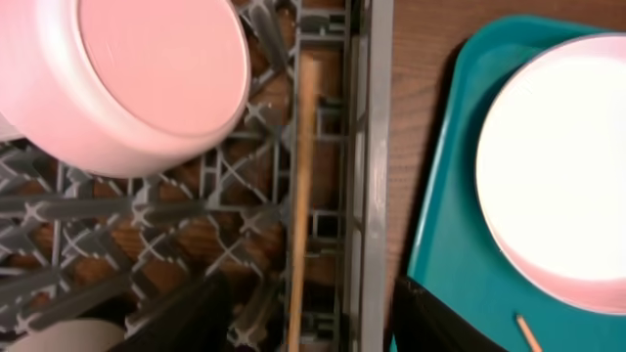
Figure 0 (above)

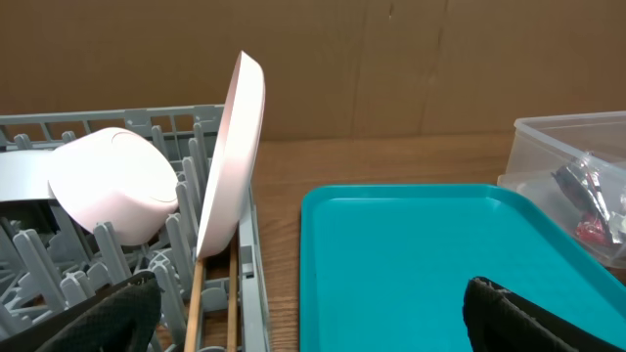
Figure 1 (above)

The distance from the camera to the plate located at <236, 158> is 20.6 cm.
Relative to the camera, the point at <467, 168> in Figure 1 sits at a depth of 53.0 cm.
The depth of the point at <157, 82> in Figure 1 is 53.3 cm.
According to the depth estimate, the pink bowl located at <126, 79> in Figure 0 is 12.7 cm from the camera.
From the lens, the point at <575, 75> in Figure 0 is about 23.0 cm away.
